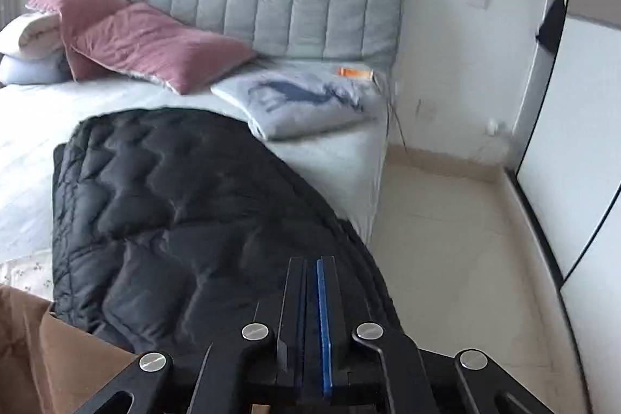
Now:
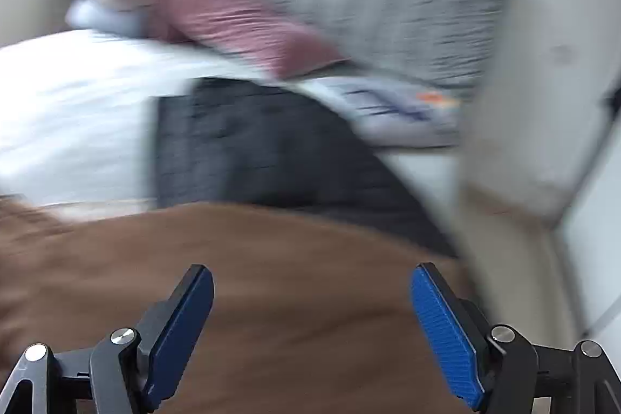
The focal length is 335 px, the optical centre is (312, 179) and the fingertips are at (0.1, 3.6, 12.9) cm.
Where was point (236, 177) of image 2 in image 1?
[92, 218]
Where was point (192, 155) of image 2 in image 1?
[65, 202]
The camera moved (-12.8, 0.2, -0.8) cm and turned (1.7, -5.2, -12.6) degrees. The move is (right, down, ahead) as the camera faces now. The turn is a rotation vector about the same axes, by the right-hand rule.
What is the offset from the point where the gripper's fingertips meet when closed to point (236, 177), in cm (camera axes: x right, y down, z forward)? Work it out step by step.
In image 1: (92, 218)
Lens distortion: too large to triangulate
Depth ≈ 31.8 cm
Right of the camera ≈ -7.4 cm
Down from the camera ≈ -0.2 cm
Offset = (right, down, depth) - fingertips = (-7.4, -0.2, 31.8) - (0.1, 3.6, 12.9) = (-7.5, -3.8, 18.9) cm
Between the fingers? no
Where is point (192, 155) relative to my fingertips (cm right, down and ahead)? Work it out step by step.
In image 1: (65, 202)
Lens distortion: too large to triangulate
Depth ≈ 35.2 cm
Right of the camera ≈ -13.2 cm
Down from the camera ≈ -2.7 cm
Offset = (right, down, depth) - fingertips = (-13.2, -2.7, 35.2) - (0.1, 3.6, 12.9) = (-13.3, -6.3, 22.3) cm
Between the fingers? no
